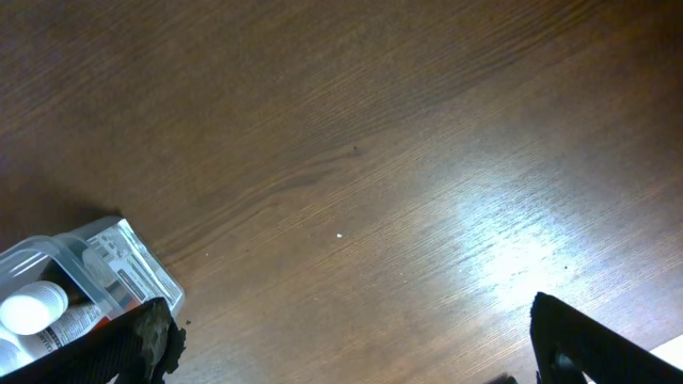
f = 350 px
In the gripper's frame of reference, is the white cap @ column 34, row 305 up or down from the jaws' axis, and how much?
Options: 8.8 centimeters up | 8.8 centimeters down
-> 8.8 centimeters down
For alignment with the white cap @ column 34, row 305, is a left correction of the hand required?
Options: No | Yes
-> Yes
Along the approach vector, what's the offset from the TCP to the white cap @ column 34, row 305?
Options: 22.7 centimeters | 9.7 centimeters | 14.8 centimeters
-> 9.7 centimeters
